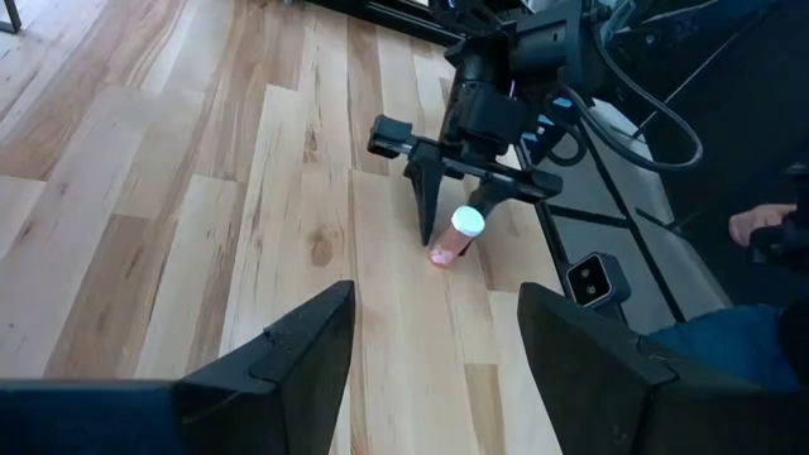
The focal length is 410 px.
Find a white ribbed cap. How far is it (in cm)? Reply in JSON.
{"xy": [468, 219], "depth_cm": 33.9}
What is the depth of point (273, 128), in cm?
39.9
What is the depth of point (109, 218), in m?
0.288
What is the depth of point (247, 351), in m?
0.066
